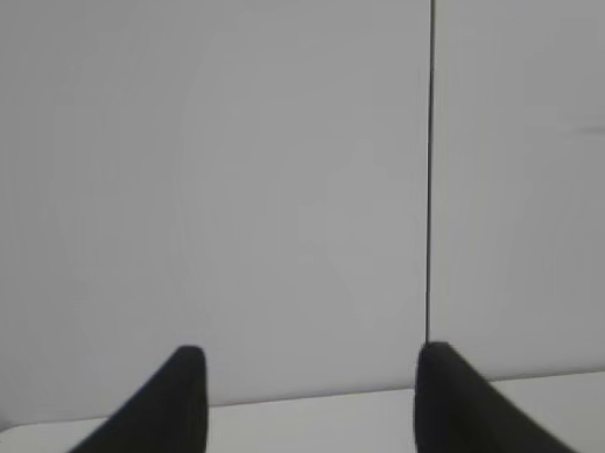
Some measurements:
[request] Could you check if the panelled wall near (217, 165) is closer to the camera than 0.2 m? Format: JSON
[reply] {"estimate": false}
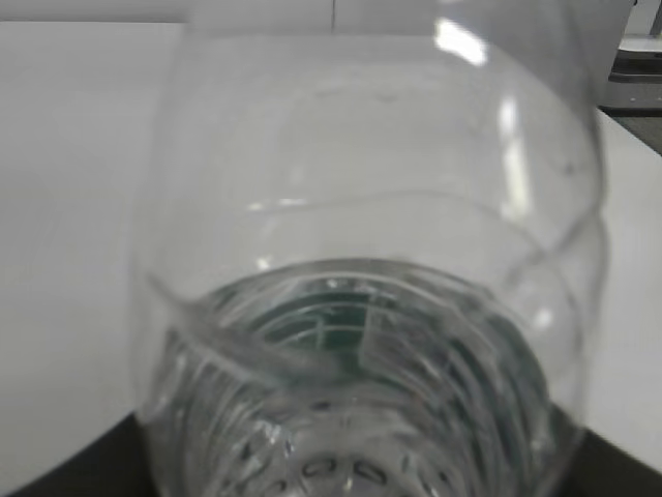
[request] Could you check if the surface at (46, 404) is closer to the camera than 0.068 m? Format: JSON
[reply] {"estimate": false}
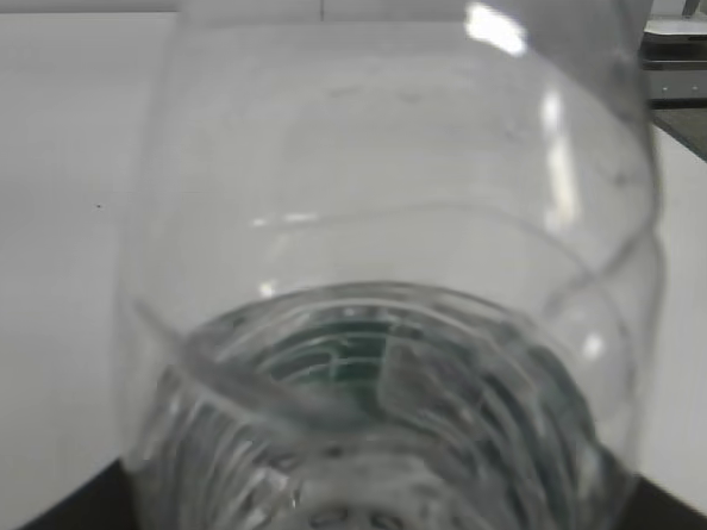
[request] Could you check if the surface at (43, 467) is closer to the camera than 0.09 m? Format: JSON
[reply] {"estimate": false}
